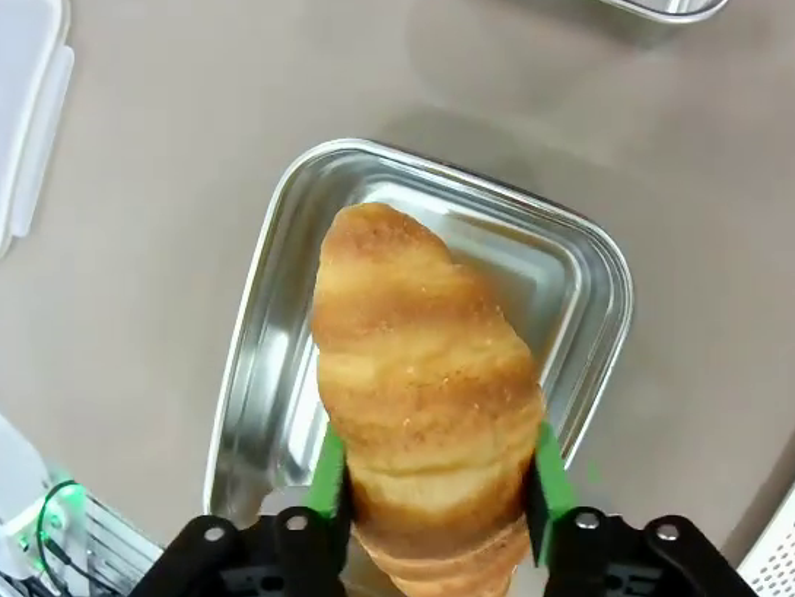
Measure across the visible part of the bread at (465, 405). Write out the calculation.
Physical span ≈ 5.0 cm
Edges: (332, 427), (541, 393)
Span in the image = √((541 - 332)² + (427 - 393)²) = 212 px
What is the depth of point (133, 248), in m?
0.25
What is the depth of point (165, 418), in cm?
26.1
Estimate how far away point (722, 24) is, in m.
0.19
